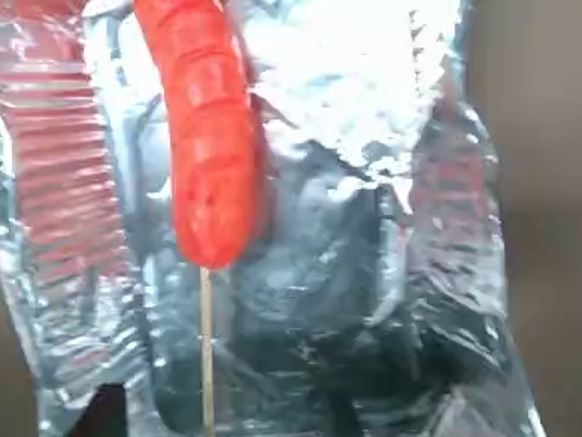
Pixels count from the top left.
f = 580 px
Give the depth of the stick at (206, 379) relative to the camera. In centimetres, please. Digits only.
21.8

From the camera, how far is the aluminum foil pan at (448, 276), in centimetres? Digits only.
17.6

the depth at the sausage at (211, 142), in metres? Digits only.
0.192

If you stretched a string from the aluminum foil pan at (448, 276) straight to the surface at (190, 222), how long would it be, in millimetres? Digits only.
84

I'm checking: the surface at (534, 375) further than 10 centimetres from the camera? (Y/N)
Y

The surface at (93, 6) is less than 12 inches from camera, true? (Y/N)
Y

